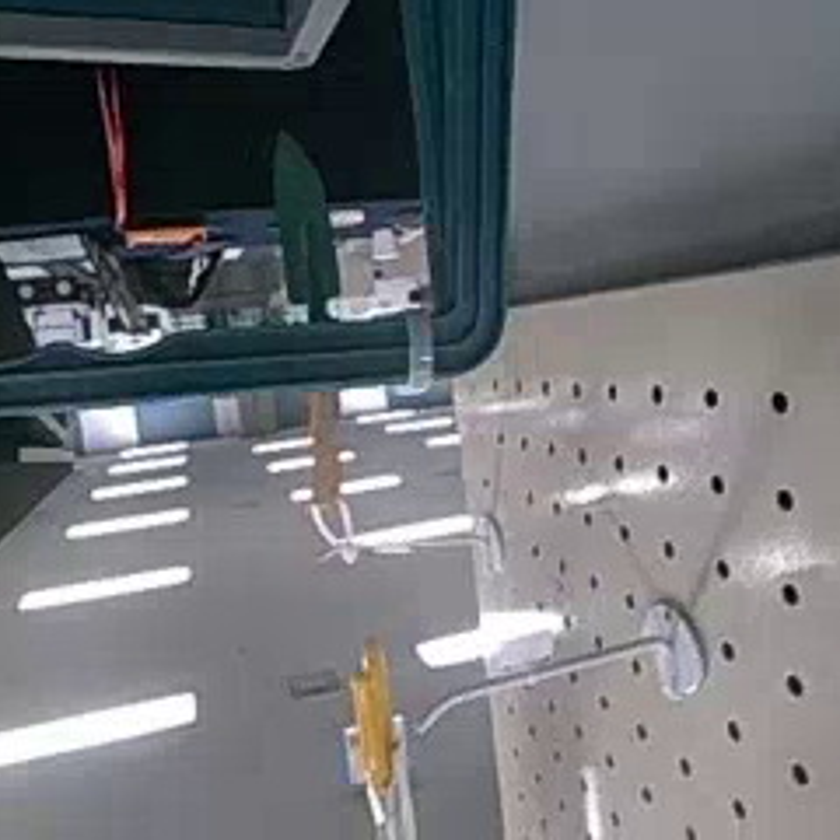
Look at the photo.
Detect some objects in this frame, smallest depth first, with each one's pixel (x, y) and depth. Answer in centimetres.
white metal hook: [670, 635]; 28.2 cm
yellow handled tool: [372, 687]; 42.3 cm
red strap: [117, 124]; 138.9 cm

